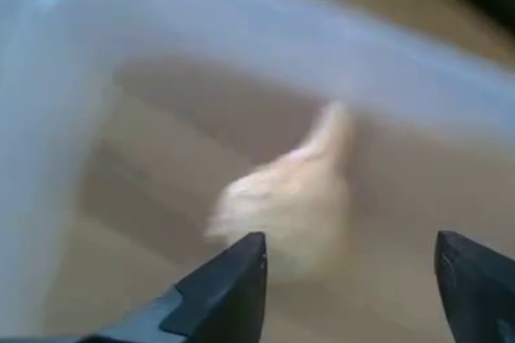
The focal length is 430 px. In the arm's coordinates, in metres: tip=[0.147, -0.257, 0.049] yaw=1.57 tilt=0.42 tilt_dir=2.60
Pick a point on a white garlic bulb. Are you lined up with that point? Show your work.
White garlic bulb: pixel (287, 201)
Where the gripper would land: (318, 227)
Offset right in the image ≈ -0.012 m
Offset up in the image ≈ 0.010 m
Image right, in the arm's axes = (cos(yaw), sin(yaw)) = (cos(1.57), sin(1.57)) = (0.001, 1.000)
Image up, in the arm's axes = (-sin(yaw), cos(yaw)) = (-1.000, 0.001)
Move = offset right × image right + offset up × image up = -0.012 × (0.001, 1.000) + 0.010 × (-1.000, 0.001) = (-0.010, -0.012) m
New position = tip + move = (0.147, -0.257) + (-0.010, -0.012) = (0.137, -0.269) m
Length of the move = √((-0.010)² + (-0.012)²) = 0.016 m
Lined up (within 0.02 m)? 0.016 < 0.02, so yes
